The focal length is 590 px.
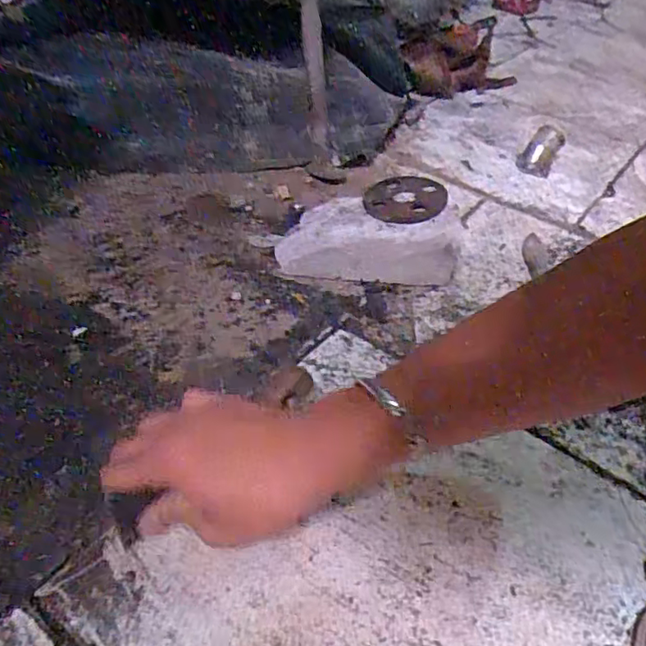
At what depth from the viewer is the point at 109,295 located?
1.686 ft

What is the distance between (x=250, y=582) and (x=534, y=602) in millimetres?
171

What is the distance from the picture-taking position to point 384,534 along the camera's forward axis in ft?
1.24

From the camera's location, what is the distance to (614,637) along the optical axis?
344 millimetres

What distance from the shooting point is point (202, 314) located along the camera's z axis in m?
0.51

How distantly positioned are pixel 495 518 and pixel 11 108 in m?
0.58

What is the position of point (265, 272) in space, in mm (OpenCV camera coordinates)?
(-55, -48, 564)

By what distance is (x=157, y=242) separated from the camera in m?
0.58

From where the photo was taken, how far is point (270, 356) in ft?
1.58

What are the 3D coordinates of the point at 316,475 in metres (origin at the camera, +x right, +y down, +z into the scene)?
(-0.003, 0.085, 0.329)

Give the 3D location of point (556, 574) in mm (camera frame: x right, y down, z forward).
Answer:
(147, 158, 369)

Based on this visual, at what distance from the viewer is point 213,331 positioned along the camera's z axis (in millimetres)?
496

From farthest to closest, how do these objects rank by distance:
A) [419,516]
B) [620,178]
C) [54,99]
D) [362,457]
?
[620,178] > [54,99] > [419,516] > [362,457]

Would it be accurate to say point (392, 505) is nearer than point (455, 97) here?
Yes

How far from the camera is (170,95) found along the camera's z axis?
66.6 cm

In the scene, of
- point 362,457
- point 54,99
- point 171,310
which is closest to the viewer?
point 362,457

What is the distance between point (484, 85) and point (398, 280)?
60.1 centimetres

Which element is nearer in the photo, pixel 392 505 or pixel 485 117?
pixel 392 505

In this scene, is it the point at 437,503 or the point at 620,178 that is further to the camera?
the point at 620,178

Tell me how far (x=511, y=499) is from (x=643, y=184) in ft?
1.87

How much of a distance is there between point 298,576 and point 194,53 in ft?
1.90

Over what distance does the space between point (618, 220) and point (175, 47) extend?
559mm

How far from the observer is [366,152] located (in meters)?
0.73
